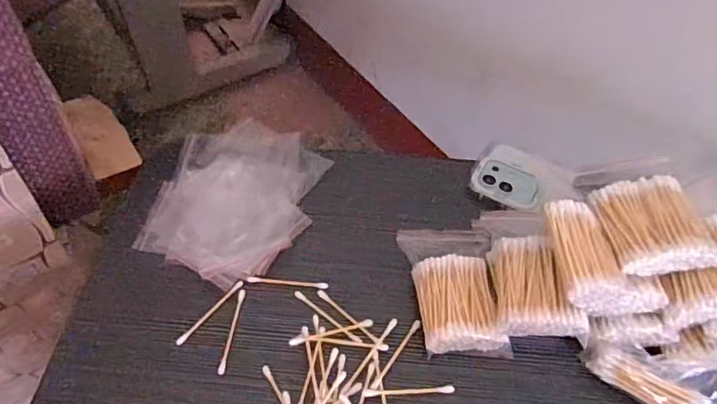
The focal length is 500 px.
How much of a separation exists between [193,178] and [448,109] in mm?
622

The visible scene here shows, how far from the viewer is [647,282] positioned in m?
0.37

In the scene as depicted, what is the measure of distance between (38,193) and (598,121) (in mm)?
710

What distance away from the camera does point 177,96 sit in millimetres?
1225

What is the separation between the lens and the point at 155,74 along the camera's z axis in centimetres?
116.0

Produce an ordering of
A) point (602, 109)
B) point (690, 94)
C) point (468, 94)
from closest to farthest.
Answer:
point (690, 94)
point (602, 109)
point (468, 94)

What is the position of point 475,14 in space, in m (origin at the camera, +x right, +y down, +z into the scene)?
(0.206, -0.333, 0.874)

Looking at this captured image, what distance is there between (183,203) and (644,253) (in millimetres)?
387

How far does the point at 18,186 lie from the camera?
47.8cm

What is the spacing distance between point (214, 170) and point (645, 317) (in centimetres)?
39.6

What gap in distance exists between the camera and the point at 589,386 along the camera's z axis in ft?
1.36

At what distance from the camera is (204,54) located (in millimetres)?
1356

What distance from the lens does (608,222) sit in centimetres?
38.4

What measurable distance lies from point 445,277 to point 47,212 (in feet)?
1.36

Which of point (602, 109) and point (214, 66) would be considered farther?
point (214, 66)

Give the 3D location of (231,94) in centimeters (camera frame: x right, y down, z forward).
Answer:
(-33.7, -28.5, 130.4)

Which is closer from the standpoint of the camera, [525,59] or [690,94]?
[690,94]

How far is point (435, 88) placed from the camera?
99.3 centimetres

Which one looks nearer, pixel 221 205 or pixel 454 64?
pixel 221 205

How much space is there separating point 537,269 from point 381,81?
0.78 metres

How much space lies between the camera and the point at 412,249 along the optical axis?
17.07 inches

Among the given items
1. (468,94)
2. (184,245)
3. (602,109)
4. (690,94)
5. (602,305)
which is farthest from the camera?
(468,94)

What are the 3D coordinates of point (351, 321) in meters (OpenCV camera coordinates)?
(-0.006, 0.097, 0.413)
